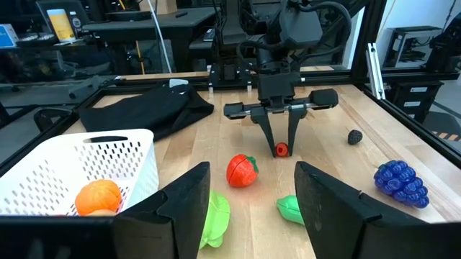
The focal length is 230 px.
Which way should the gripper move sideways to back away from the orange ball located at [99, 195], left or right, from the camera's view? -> right
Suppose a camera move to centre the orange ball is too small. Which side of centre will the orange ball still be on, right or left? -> left
